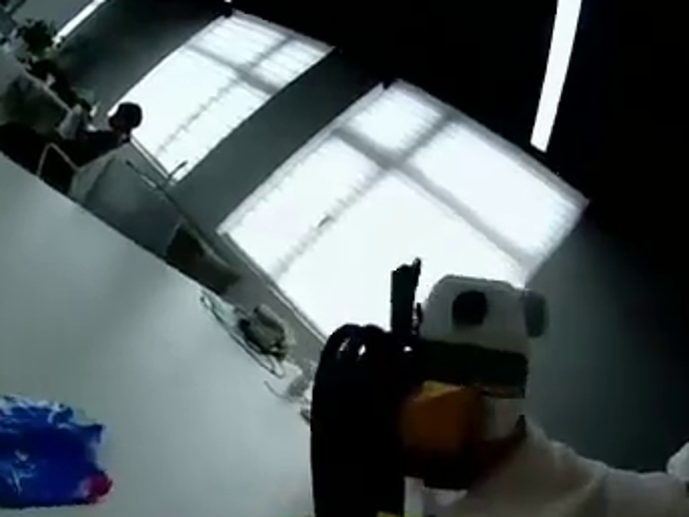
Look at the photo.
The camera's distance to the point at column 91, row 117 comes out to 9 ft.
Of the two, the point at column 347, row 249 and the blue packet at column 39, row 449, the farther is the point at column 347, row 249.
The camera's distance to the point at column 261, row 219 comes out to 9 ft.
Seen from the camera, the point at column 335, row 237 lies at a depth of 9 ft.
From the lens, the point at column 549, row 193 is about 8 ft away.
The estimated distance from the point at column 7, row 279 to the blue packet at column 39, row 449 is 1 ft.
